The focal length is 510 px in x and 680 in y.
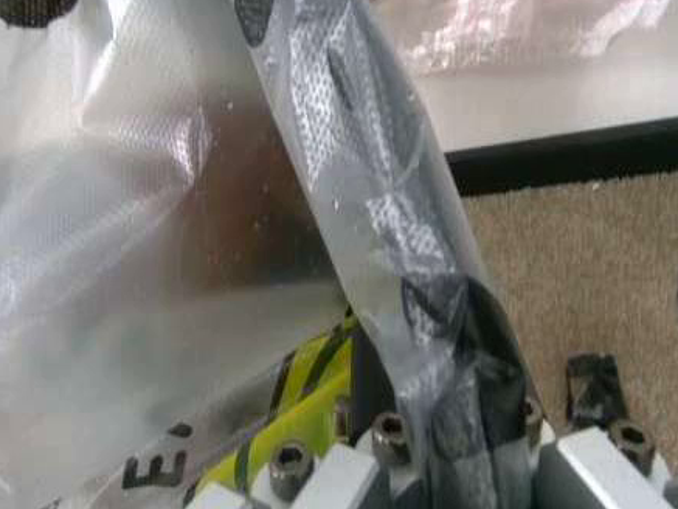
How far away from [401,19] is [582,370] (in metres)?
0.271

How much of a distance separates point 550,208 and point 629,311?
115 mm

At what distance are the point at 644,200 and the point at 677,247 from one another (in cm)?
4.7

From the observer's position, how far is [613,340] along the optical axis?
0.432 meters

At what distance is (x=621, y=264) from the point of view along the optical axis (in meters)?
0.457

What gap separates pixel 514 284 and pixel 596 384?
11.0 cm

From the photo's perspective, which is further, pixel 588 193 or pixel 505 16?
pixel 588 193

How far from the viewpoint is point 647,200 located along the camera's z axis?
1.537ft

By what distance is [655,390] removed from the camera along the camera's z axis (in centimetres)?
40.0

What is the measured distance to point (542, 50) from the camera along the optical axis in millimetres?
323

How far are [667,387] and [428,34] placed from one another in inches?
11.34

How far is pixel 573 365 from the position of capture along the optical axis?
17.10 inches

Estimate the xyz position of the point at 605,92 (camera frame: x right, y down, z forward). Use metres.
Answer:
(0.237, -0.108, 0.442)

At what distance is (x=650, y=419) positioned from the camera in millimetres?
391

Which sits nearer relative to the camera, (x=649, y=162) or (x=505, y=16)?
(x=505, y=16)

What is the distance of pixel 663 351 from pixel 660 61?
181mm

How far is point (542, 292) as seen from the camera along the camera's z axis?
0.481 m

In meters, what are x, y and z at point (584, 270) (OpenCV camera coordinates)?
(0.234, 0.011, 0.470)

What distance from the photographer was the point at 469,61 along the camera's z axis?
1.186 feet

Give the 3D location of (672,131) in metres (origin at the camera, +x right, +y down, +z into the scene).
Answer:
(0.301, -0.084, 0.443)

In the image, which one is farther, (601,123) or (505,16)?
(601,123)
